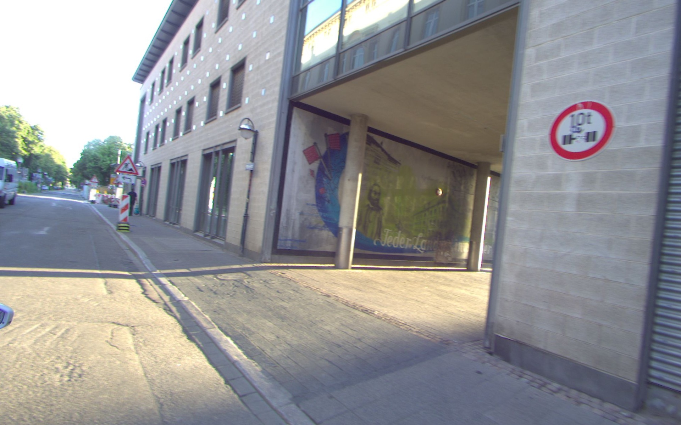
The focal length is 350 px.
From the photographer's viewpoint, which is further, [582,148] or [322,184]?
[322,184]

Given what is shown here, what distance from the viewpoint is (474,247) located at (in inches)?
545

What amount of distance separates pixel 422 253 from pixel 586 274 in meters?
9.56

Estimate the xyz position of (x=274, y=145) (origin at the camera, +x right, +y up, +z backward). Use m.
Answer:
(-1.76, 1.92, -9.09)

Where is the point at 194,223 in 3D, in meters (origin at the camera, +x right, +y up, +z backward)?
(-6.02, -0.05, -14.28)

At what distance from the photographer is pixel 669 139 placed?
3033 millimetres

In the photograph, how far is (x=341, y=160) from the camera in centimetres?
1034

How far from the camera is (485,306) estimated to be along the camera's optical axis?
7095mm

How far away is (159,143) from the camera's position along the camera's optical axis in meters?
21.9

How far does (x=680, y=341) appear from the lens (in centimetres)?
302

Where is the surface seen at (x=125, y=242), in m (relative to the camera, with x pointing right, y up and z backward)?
(-6.87, -0.64, -11.12)

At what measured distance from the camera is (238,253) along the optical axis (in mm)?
10351

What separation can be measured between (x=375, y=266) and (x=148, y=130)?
74.7 ft

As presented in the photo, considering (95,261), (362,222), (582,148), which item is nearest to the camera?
(582,148)

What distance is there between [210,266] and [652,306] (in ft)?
25.7

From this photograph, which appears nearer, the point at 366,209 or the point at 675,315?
the point at 675,315

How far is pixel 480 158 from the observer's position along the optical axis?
43.7 feet

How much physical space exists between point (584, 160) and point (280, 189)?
22.9 ft

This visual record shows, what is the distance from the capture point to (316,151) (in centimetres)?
978

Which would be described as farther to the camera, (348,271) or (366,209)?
(366,209)

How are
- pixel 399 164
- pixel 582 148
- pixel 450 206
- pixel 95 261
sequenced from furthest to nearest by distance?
pixel 450 206 > pixel 399 164 > pixel 95 261 > pixel 582 148

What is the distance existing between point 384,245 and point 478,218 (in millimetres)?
4682

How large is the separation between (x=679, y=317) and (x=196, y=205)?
47.1 ft
